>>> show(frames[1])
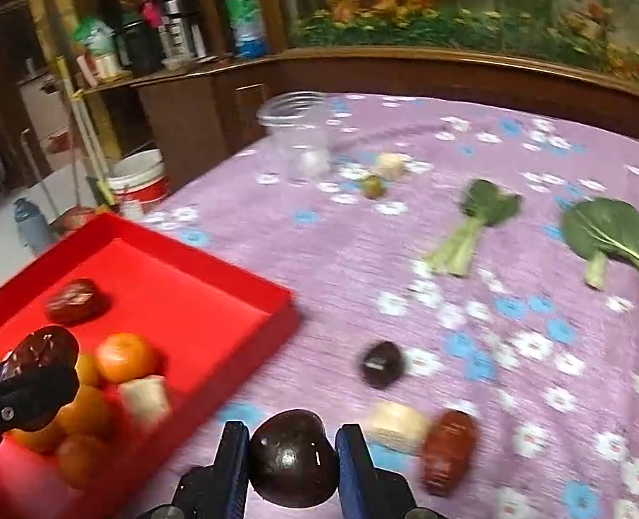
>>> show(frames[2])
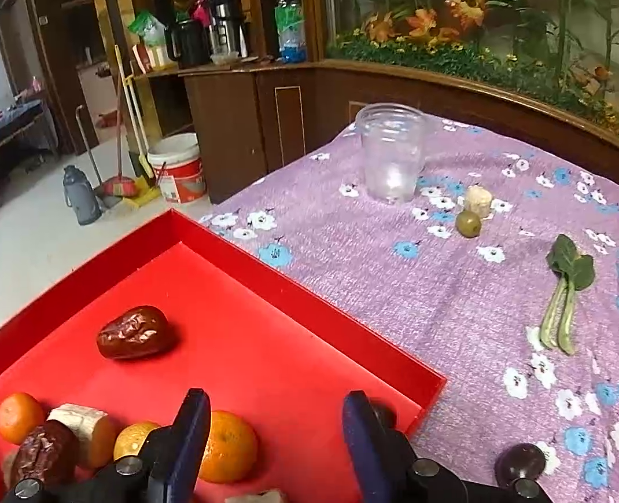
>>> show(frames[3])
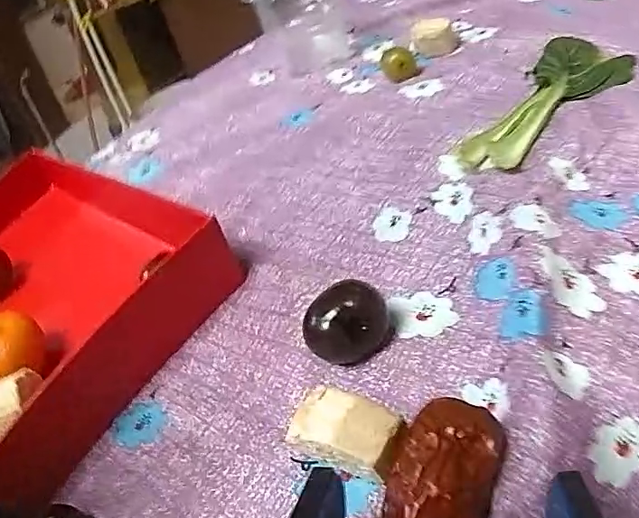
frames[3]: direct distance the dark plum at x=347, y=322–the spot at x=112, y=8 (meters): 1.976
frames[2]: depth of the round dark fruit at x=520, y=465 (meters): 0.134
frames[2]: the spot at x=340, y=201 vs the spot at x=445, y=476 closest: spot at x=445, y=476
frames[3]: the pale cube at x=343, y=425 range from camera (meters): 0.137
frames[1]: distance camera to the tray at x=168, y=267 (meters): 0.355
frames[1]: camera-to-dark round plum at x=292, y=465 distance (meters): 0.102
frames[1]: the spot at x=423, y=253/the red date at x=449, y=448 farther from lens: spot at x=423, y=253
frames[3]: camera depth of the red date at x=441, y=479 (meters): 0.120
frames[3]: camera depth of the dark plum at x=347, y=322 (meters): 0.175
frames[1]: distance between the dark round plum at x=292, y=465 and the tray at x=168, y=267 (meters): 0.285
